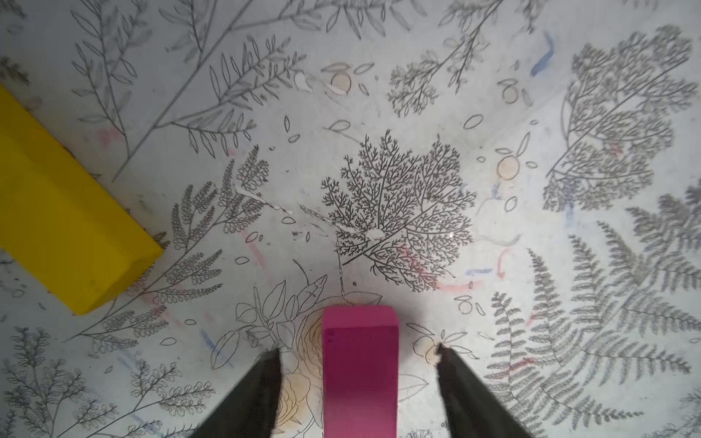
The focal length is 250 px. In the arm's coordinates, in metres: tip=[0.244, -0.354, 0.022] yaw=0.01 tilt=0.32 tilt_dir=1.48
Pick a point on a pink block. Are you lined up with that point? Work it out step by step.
Pink block: pixel (360, 372)
Spot straight below the gripper: (354, 360)
Error right in the picture ≈ 0.002 m
Error up in the picture ≈ 0.002 m
Picture right, in the arm's axes = (cos(yaw), sin(yaw)) = (cos(0.01), sin(0.01)) = (1.000, 0.010)
Picture up, in the arm's axes = (-sin(yaw), cos(yaw)) = (-0.010, 1.000)
Move = error right * picture right + error up * picture up = 0.002 * (1.000, 0.010) + 0.002 * (-0.010, 1.000) = (0.002, 0.002) m
New position = tip + move = (0.244, -0.354) + (0.002, 0.002) = (0.246, -0.352) m
Length of the move = sqrt(0.002^2 + 0.002^2) = 0.003 m
Lined up (within 0.02 m)? 0.003 < 0.02, so yes
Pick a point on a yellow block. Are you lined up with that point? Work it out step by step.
Yellow block: pixel (64, 212)
Spot straight below the gripper: (354, 360)
Error right in the picture ≈ -0.090 m
Error up in the picture ≈ 0.055 m
Picture right, in the arm's axes = (cos(yaw), sin(yaw)) = (cos(0.01), sin(0.01)) = (1.000, 0.010)
Picture up, in the arm's axes = (-sin(yaw), cos(yaw)) = (-0.010, 1.000)
Move = error right * picture right + error up * picture up = -0.090 * (1.000, 0.010) + 0.055 * (-0.010, 1.000) = (-0.091, 0.054) m
New position = tip + move = (0.244, -0.354) + (-0.091, 0.054) = (0.153, -0.300) m
Length of the move = sqrt((-0.091)^2 + 0.054^2) = 0.106 m
Lined up (within 0.02 m)? 0.106 >= 0.02, so no
